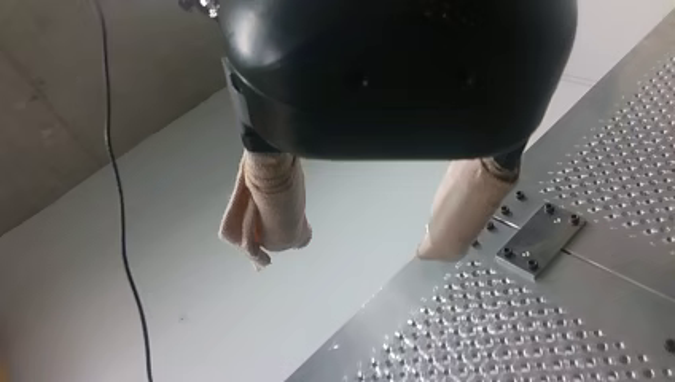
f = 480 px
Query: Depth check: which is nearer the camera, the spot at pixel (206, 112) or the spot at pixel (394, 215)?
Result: The spot at pixel (394, 215).
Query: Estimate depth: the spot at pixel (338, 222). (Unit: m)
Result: Roughly 1.64 metres.
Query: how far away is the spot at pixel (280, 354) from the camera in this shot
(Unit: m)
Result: Roughly 1.33 metres.
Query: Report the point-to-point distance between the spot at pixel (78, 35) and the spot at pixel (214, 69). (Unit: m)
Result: Roughly 0.65 metres.
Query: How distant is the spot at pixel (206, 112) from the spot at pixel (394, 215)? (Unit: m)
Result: Roughly 1.33 metres.
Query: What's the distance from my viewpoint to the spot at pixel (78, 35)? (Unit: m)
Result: Roughly 2.09 metres.
